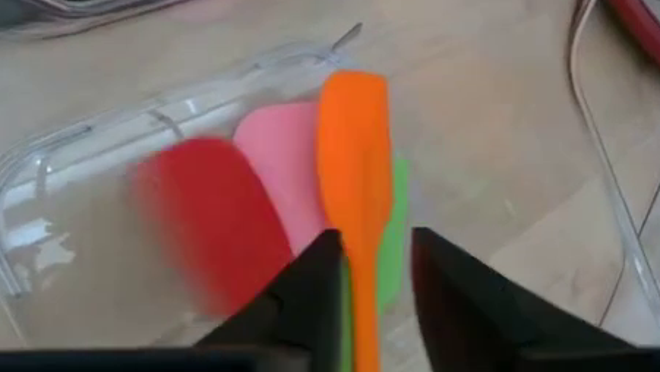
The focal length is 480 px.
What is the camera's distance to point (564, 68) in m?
0.249

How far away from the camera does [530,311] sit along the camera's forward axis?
0.220 ft

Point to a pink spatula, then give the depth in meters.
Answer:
(283, 172), 0.167 meters

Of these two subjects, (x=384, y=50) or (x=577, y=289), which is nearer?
(x=384, y=50)

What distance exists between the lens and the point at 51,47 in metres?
0.148

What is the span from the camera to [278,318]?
0.066 metres

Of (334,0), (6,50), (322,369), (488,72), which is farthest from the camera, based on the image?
(488,72)

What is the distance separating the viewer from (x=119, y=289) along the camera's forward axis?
15.4 cm

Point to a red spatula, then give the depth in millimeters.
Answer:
(208, 210), 164 millimeters

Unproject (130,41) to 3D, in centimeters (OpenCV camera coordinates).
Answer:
(-6.8, -4.9, 15.8)

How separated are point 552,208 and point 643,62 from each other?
0.119 m

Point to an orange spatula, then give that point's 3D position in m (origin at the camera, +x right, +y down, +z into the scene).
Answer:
(354, 186), at (0.008, 0.000, 0.149)

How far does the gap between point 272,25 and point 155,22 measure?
0.043 m

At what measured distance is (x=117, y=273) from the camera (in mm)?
154

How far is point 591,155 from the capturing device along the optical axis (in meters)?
0.254

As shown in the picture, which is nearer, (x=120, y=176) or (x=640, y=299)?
(x=120, y=176)

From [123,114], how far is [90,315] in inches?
2.57

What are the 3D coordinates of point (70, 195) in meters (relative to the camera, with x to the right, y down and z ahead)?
(-0.082, 0.003, 0.149)

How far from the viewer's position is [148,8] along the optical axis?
16.1 cm
